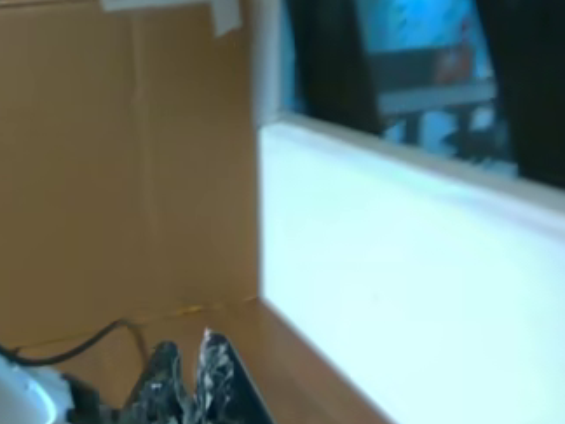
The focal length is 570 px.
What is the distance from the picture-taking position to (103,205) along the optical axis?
0.985 m

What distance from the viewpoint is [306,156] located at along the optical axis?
946 mm

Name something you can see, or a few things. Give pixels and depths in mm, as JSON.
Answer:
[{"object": "cardboard panel", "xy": [27, 152], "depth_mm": 894}, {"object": "white wall", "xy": [497, 309], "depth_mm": 645}]

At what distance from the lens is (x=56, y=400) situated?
39.6 cm

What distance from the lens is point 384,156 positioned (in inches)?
30.70

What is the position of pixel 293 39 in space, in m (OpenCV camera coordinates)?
(0.017, -0.302, 0.998)

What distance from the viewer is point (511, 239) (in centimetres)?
61.9

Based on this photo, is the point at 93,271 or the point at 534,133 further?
the point at 93,271

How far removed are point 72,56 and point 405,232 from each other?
1.919 feet

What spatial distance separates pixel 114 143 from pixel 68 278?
263 millimetres

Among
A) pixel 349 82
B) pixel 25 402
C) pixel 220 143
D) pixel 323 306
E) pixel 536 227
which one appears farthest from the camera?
pixel 220 143

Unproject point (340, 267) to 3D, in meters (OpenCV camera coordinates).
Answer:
(0.085, 0.085, 0.902)

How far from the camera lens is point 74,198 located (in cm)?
95.5

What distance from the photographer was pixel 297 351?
101.3 centimetres

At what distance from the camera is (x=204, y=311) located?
113.2 centimetres

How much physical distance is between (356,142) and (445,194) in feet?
0.627

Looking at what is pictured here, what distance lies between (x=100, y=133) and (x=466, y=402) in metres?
0.673

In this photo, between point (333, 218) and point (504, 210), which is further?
point (333, 218)
